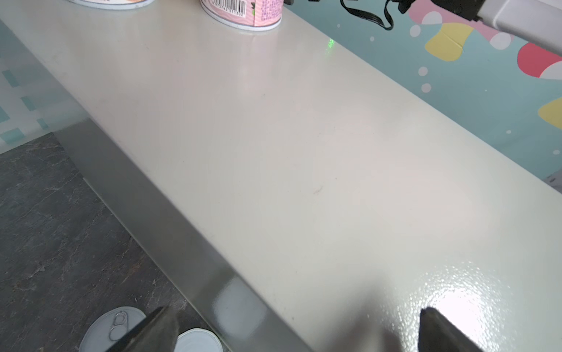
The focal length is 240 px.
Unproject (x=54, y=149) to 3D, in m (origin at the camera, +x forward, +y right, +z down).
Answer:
(0.505, -0.439, -0.047)

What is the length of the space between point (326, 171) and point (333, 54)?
13.4 cm

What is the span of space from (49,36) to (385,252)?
227mm

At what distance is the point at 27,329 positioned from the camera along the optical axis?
0.347m

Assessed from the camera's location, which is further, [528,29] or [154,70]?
[528,29]

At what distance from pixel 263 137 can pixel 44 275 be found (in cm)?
44.8

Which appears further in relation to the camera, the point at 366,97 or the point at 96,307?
the point at 96,307

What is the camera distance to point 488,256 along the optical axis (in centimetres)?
13.2

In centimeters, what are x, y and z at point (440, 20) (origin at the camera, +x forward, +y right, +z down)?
(49.0, 32.9, -29.7)

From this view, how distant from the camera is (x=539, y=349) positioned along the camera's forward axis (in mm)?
107

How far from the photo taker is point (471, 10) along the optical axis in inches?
9.03

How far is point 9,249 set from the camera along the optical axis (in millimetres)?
396

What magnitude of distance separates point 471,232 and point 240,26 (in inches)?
8.81

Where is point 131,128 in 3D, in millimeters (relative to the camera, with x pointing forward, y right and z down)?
(132, -77, -23)

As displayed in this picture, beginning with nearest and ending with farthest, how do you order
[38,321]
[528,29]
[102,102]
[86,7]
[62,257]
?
[102,102], [86,7], [528,29], [38,321], [62,257]

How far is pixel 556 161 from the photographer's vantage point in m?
0.488

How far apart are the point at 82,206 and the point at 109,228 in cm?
6.4

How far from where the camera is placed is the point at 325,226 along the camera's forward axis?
4.78 inches

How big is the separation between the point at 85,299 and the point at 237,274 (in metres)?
0.409

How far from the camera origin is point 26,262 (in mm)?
391

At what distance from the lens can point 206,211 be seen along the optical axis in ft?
0.373

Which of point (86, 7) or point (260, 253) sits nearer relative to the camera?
point (260, 253)

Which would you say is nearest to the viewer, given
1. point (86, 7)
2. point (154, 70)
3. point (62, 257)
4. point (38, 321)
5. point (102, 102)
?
point (102, 102)
